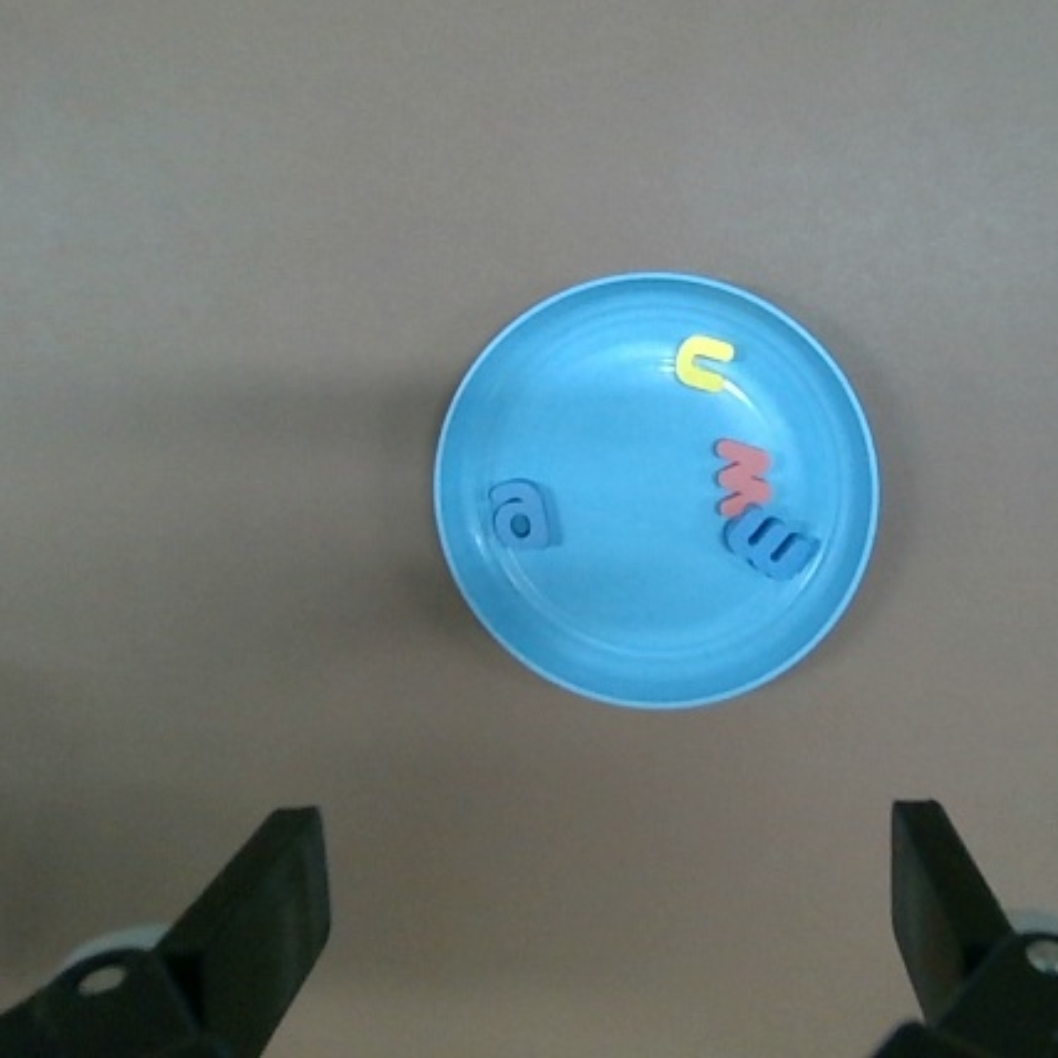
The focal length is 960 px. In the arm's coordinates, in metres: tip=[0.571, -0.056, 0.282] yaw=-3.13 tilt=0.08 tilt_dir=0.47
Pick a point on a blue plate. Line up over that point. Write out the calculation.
Blue plate: at (655, 481)
Spot straight below the gripper: (689, 503)
Offset right in the picture ≈ -0.016 m
Offset up in the picture ≈ 0.010 m
Picture right, in the arm's axes = (cos(yaw), sin(yaw)) = (cos(-3.13), sin(-3.13)) = (-1.000, -0.012)
Picture up, in the arm's axes = (-sin(yaw), cos(yaw)) = (0.012, -1.000)
Move = offset right · picture right + offset up · picture up = -0.016 · (-1.000, -0.012) + 0.010 · (0.012, -1.000) = (0.016, -0.010) m
New position = tip + move = (0.571, -0.056) + (0.016, -0.010) = (0.587, -0.066) m
Length of the move = √(0.016² + (-0.010)²) = 0.019 m
Lined up already (within 0.02 m)? 0.019 < 0.02, so yes
